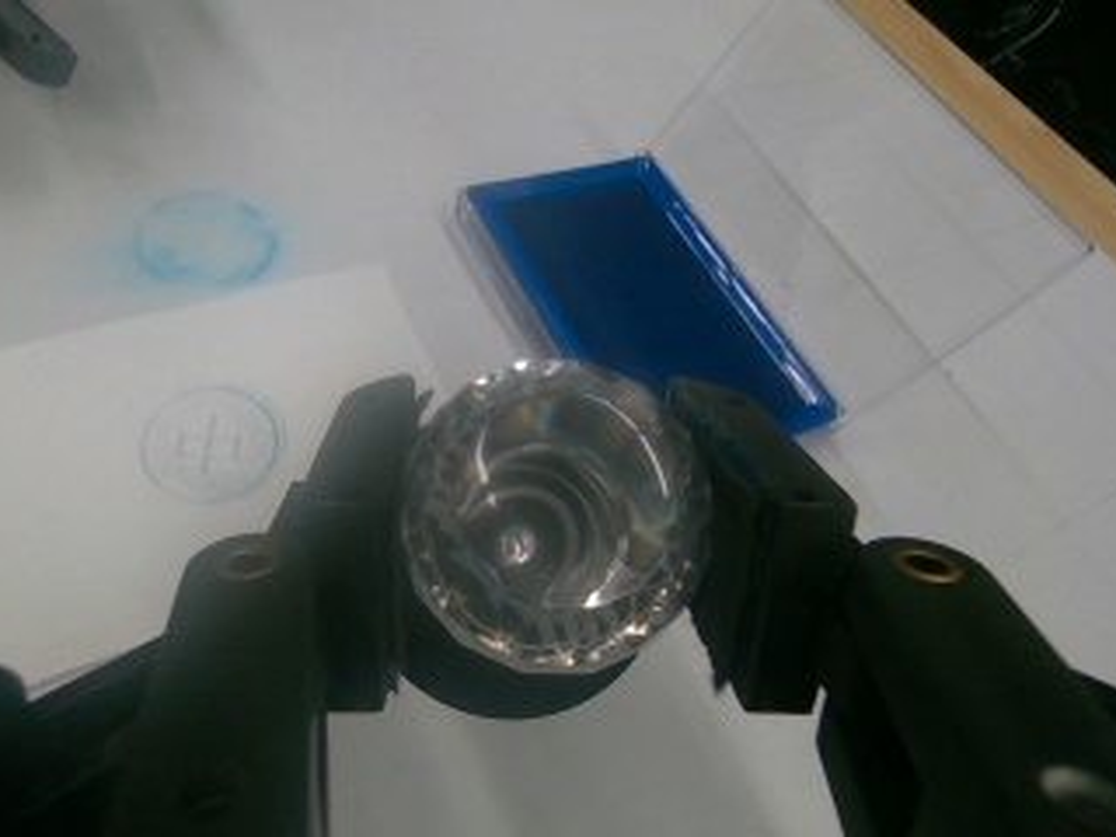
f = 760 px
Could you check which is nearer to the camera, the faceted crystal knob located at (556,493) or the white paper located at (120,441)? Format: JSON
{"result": "faceted crystal knob"}
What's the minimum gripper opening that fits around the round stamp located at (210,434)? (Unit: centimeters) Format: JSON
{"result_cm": 3.9}
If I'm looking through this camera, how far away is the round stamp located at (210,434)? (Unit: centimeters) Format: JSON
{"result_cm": 22.9}
